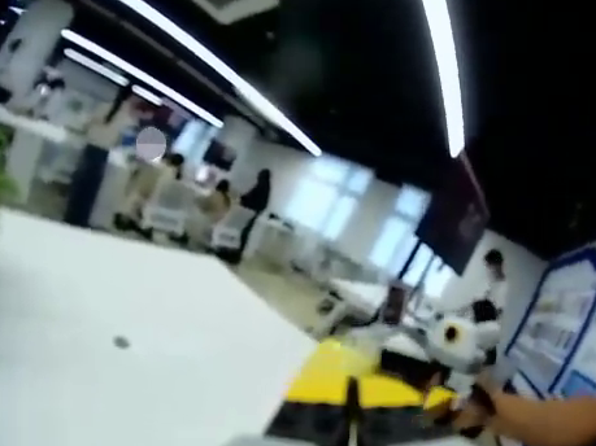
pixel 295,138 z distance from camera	557 cm
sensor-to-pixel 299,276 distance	486 cm
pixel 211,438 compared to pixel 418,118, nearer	pixel 211,438
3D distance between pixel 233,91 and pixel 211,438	566 cm
